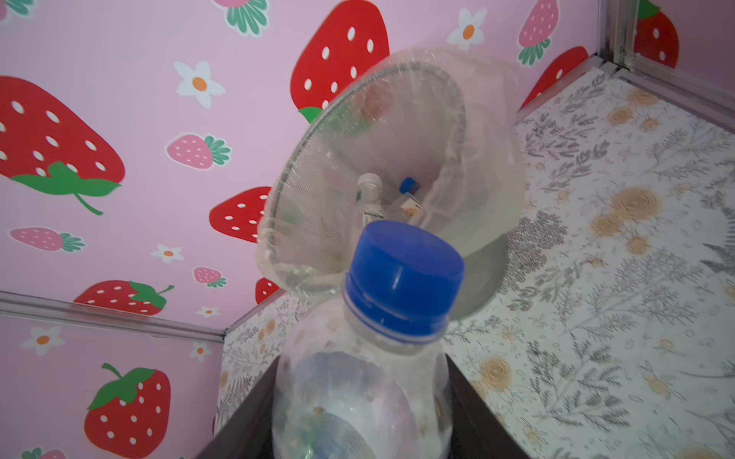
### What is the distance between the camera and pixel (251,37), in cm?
35.2 centimetres.

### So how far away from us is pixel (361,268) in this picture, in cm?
Pixel (361,268) sits about 6.9 centimetres away.

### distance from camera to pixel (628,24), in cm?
It's about 41.8 centimetres away.

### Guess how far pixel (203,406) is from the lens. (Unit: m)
About 0.739 metres from the camera.

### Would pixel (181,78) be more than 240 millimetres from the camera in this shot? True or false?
true

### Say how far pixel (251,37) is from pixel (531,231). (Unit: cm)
Looks like 48.8 centimetres.

